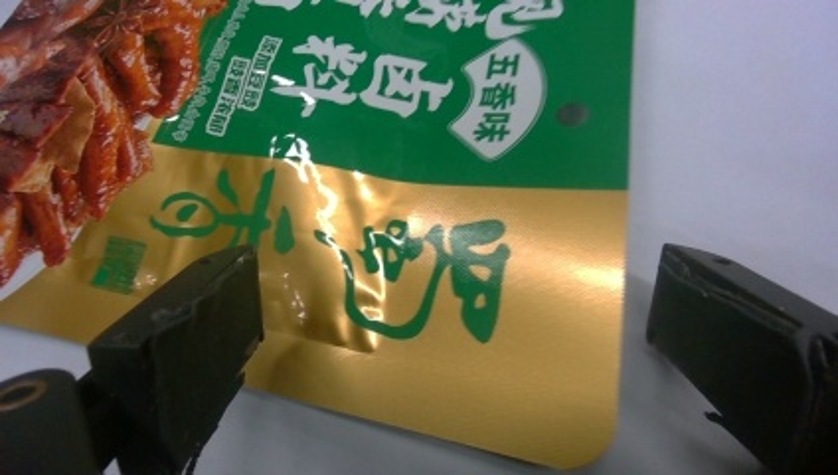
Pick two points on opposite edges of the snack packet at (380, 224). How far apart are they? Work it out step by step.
Real span ~ 13.7 cm
Endpoints: (107, 212), (625, 235)
Apparent span = sqrt((625 - 107)**2 + (235 - 212)**2) = 519 px
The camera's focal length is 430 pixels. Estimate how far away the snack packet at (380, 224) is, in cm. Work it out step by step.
Distance = focal length * real span / apparent span = 430 * 13.7 / 519 = 11.4 cm
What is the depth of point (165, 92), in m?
0.134
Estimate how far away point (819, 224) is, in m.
0.103
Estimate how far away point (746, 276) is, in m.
0.070
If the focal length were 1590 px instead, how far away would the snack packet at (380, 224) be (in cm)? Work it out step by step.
Distance = focal length * real span / apparent span = 1590 * 13.7 / 519 = 42.0 cm
